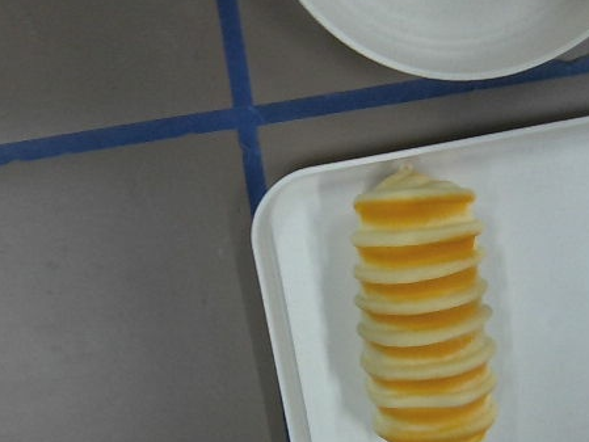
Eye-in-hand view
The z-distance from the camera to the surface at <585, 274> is 13.0 in.
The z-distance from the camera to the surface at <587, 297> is 13.1 in.
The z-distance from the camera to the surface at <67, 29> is 11.6 in.
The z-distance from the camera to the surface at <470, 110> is 12.3 in.
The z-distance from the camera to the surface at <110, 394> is 13.0 in.
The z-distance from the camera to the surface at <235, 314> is 12.9 in.
